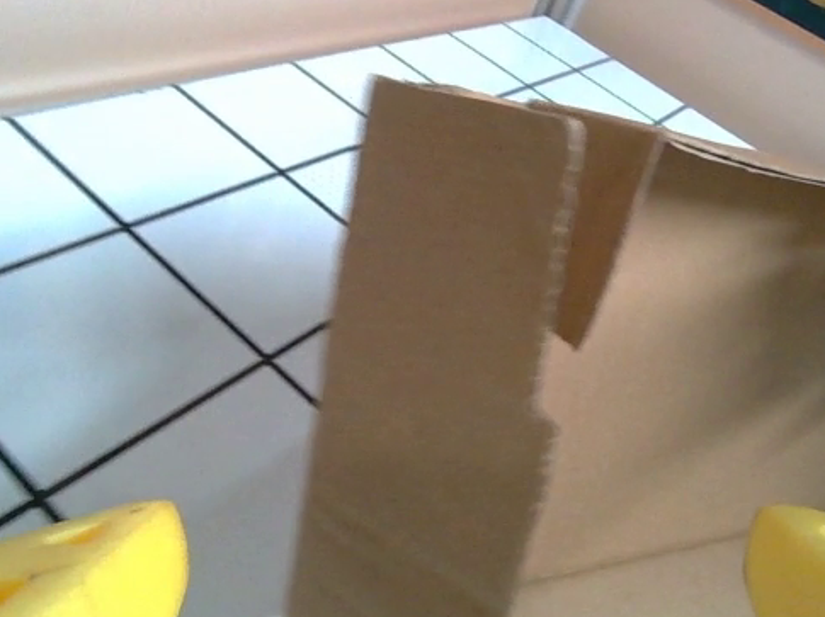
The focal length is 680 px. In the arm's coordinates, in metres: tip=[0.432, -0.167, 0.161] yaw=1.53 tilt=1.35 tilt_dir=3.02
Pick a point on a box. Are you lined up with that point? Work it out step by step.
Box: at (620, 335)
Where the gripper would land, going straight down: below the image
Error right in the image ≈ 0.068 m
Error up in the image ≈ 0.107 m
Image right, in the arm's axes = (cos(yaw), sin(yaw)) = (cos(1.53), sin(1.53)) = (0.041, 0.999)
Image up, in the arm's axes = (-sin(yaw), cos(yaw)) = (-0.999, 0.041)
Move = error right * image right + error up * image up = 0.068 * (0.041, 0.999) + 0.107 * (-0.999, 0.041) = (-0.104, 0.072) m
Target = tip + move = (0.432, -0.167) + (-0.104, 0.072) = (0.328, -0.095) m
Distance to move = sqrt((-0.104)^2 + 0.072^2) = 0.126 m
Lined up (within 0.02 m)? 0.126 >= 0.02, so no
